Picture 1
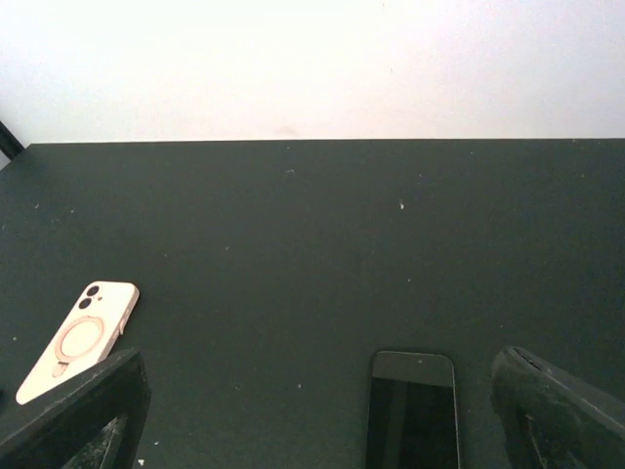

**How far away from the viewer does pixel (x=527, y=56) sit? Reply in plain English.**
It's about 442mm away.

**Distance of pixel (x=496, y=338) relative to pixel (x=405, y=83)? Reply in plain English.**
Just about 338mm.

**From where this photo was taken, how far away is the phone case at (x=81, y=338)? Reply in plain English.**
The camera is 427mm from the phone case at (x=81, y=338).

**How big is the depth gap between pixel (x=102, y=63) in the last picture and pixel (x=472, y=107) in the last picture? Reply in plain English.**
I'd say 96mm.

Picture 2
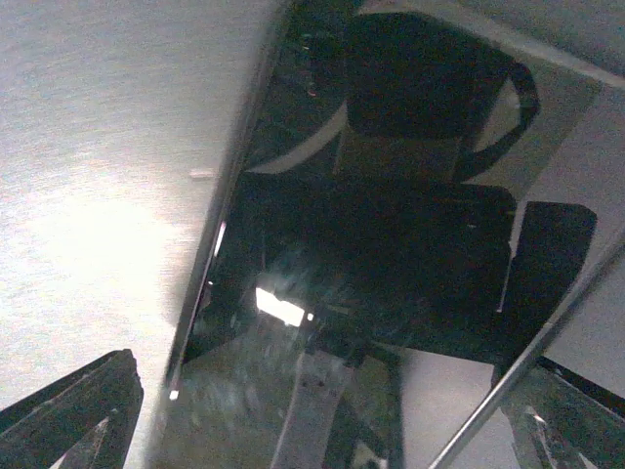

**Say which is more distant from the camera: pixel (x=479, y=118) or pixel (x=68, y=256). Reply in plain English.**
Pixel (x=68, y=256) is the more distant one.

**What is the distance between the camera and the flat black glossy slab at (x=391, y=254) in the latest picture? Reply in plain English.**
Roughly 89mm from the viewpoint.

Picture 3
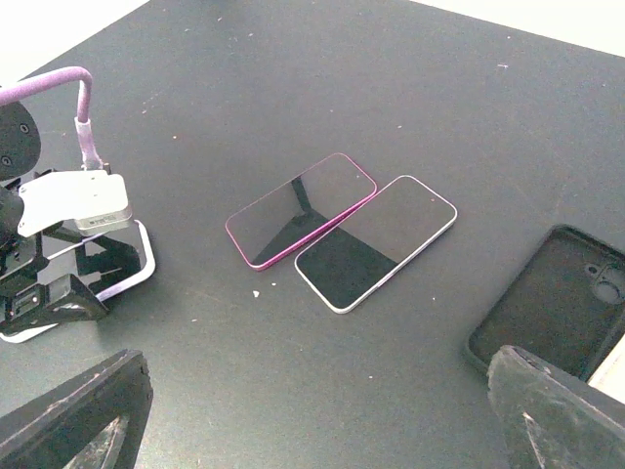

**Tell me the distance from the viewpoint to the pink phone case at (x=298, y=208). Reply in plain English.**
About 379mm.

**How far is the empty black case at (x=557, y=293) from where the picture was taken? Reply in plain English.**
Maybe 298mm.

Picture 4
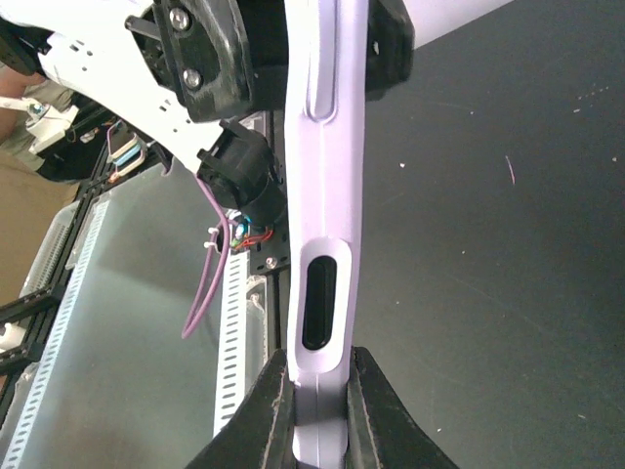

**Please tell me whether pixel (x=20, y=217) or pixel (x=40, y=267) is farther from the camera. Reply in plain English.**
My answer is pixel (x=20, y=217).

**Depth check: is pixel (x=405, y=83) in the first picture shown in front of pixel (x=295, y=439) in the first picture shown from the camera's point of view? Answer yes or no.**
No

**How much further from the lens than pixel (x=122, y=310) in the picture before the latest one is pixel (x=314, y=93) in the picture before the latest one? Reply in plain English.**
Approximately 123mm.

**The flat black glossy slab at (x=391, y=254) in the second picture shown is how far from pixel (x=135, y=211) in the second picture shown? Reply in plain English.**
About 64mm, straight-line.

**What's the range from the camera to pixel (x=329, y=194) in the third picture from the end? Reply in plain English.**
Approximately 88mm.

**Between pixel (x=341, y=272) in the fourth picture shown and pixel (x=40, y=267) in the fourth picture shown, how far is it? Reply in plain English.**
Roughly 1017mm in a straight line.

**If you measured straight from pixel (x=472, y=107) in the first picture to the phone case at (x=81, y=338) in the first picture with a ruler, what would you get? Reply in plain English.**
That's roughly 560mm.

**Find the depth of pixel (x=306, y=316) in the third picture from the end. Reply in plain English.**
Maybe 97mm.

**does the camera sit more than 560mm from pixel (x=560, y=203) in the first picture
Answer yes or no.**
No

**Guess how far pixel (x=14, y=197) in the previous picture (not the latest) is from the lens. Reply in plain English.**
Approximately 276mm.

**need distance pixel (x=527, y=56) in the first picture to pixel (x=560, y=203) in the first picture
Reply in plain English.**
176mm or so.

